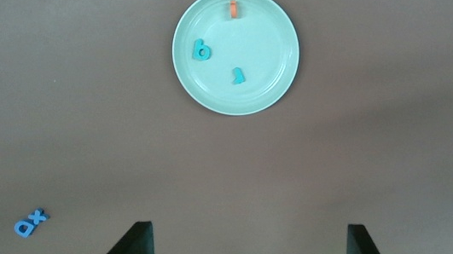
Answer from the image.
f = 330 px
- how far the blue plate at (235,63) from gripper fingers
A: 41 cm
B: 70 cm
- A
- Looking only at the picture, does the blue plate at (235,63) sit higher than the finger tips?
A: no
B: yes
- B
